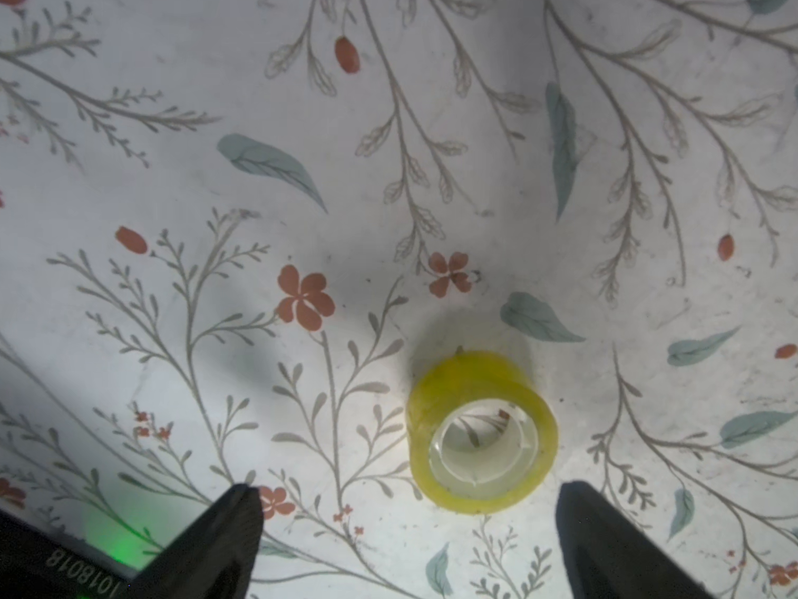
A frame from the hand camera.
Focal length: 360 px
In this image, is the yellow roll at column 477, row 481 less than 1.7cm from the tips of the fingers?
no
